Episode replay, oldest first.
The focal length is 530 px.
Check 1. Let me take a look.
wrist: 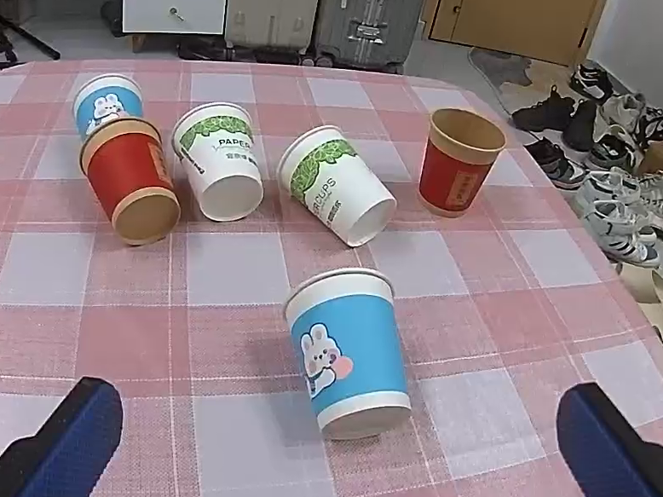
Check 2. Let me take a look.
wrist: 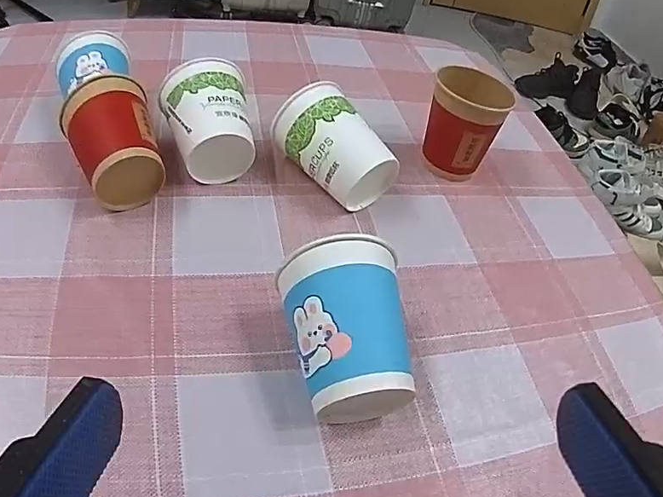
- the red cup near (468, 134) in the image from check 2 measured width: 6 cm
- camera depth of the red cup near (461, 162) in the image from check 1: 45 cm
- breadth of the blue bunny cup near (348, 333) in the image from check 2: 6 cm
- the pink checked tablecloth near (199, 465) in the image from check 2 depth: 25 cm
